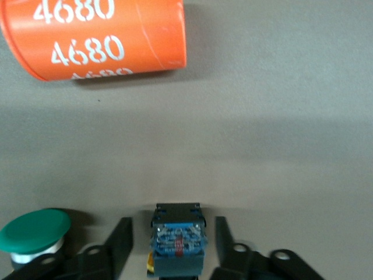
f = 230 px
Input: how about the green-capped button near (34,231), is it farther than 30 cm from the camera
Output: no
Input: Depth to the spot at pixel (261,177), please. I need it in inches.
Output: 6.5 in
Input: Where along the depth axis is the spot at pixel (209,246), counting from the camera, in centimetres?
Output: 17.4 cm
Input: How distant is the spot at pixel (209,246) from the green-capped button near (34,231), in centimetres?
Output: 12.0 cm
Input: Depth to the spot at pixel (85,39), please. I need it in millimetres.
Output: 103 mm
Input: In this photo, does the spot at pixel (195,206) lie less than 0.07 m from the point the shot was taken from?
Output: no
